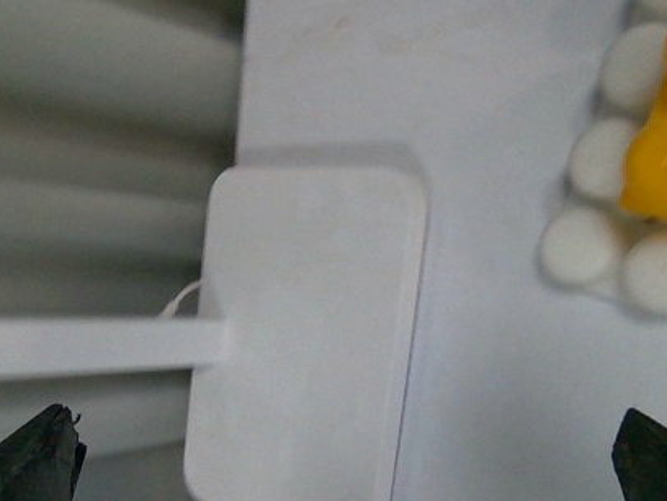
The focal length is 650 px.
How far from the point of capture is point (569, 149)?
28.1cm

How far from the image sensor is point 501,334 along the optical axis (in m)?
0.29

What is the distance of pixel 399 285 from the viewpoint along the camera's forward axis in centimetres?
31.5

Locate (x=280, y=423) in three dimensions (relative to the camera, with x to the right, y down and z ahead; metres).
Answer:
(-0.030, 0.098, 0.362)

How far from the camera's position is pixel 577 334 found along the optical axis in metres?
0.27

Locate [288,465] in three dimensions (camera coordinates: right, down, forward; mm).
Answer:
(-25, 120, 354)

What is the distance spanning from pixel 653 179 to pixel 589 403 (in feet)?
0.34

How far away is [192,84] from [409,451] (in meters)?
0.29

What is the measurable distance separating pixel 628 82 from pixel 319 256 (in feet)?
0.55

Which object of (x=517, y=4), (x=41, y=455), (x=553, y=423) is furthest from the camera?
(x=517, y=4)

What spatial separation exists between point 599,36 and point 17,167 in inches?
13.30

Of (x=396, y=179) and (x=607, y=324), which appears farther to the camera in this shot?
(x=396, y=179)

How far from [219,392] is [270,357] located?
0.06m

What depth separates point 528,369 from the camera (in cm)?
28.3

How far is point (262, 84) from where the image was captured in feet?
1.42

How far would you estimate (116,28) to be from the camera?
16.16 inches

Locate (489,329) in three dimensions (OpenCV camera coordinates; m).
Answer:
(0.070, 0.036, 0.298)

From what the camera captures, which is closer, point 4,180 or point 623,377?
point 623,377

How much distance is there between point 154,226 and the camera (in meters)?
0.44

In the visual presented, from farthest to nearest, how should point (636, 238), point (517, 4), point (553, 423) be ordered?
point (517, 4) > point (553, 423) > point (636, 238)

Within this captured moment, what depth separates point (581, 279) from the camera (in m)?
0.25

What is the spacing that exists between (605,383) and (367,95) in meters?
0.19
